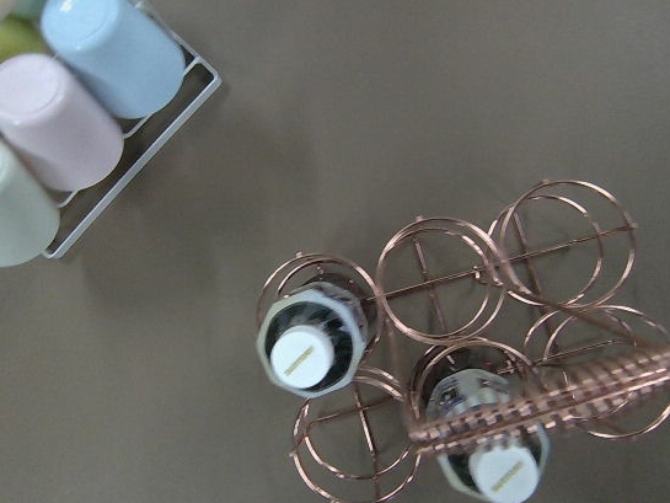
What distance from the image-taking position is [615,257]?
1.606 feet

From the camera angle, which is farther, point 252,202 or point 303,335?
point 252,202

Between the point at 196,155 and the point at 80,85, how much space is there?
0.501 ft

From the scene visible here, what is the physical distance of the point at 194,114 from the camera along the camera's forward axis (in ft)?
1.74

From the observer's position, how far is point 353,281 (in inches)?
19.34

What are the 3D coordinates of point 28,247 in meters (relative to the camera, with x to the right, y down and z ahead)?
(-0.228, -0.003, 0.424)

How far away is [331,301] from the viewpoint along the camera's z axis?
36.9 cm

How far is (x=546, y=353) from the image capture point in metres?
0.48

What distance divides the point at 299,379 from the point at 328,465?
0.18 m

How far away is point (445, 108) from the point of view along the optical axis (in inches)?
20.15

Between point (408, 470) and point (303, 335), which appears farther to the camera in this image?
point (408, 470)

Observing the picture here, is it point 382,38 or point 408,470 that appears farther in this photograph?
point 382,38

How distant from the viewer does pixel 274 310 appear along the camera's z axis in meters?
0.38

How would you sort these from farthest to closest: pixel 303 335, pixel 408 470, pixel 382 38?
pixel 382 38 → pixel 408 470 → pixel 303 335

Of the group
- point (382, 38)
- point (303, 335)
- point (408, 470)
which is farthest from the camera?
point (382, 38)

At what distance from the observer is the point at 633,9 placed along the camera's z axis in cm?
50.6

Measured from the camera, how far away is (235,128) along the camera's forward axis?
52.5cm

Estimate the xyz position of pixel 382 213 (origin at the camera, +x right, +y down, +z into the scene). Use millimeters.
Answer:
(43, -34, 508)

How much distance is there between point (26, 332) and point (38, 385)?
0.162ft

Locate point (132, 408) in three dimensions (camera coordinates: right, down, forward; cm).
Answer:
(-18.1, 14.0, 51.0)

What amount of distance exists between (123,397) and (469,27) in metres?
0.46

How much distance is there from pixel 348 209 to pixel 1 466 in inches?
15.35

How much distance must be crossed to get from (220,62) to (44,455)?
392 millimetres
